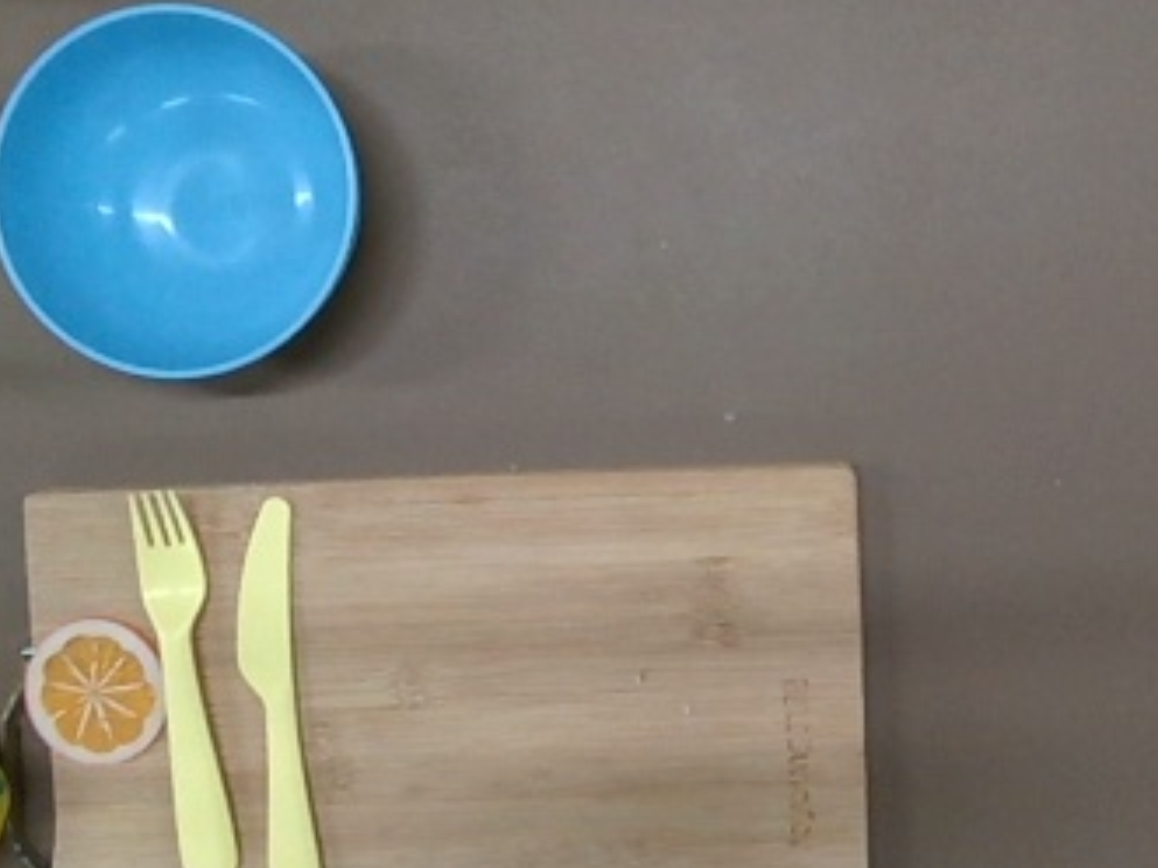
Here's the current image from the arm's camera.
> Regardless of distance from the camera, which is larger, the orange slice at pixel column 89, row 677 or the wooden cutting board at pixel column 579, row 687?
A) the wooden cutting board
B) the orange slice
A
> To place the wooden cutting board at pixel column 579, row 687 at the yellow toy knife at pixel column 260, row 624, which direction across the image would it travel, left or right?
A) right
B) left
B
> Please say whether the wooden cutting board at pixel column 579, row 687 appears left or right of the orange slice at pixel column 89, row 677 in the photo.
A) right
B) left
A
